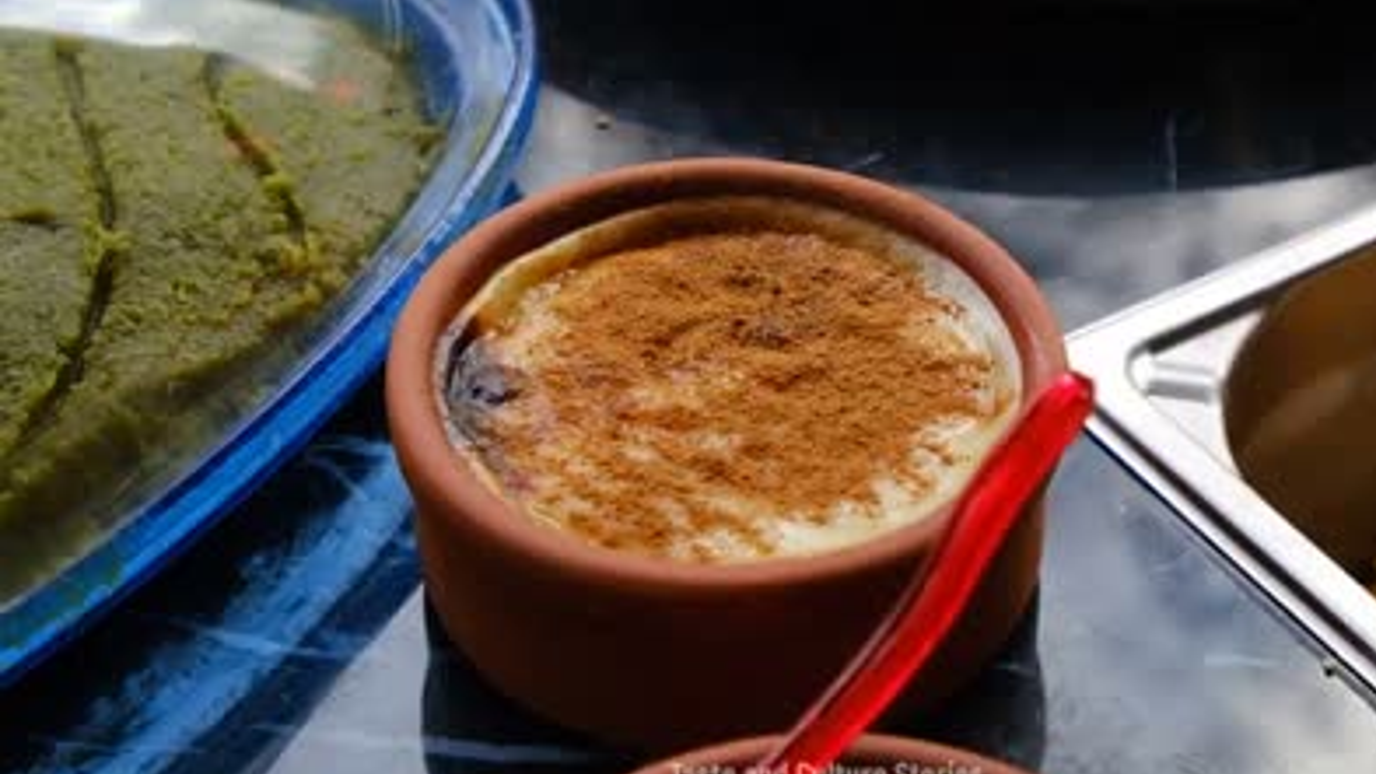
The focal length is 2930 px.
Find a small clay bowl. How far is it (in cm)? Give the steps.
Location: (673, 607)
Edges: (421, 558), (1066, 362)
Span in pixels = √((1066 − 421)² + (558 − 362)²) = 674 px
Actual span ≈ 10.3 cm
Depth = focal length × actual span ÷ span in pixels = 2930 × 10.3 ÷ 674 = 44.8 cm
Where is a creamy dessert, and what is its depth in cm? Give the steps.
Location: (726, 379)
Edges: (446, 387), (1013, 372)
Span in pixels = √((1013 − 446)² + (387 − 372)²) = 567 px
Actual span ≈ 9.3 cm
Depth = focal length × actual span ÷ span in pixels = 2930 × 9.3 ÷ 567 = 48.1 cm
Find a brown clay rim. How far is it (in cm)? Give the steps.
Location: (638, 194)
Edges: (393, 418), (1031, 278)
Span in pixels = √((1031 − 393)² + (418 − 278)²) = 653 px
Actual span ≈ 10.8 cm
Depth = focal length × actual span ÷ span in pixels = 2930 × 10.8 ÷ 653 = 48.5 cm
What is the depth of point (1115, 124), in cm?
61.6
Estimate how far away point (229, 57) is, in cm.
55.4
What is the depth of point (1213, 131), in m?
0.615
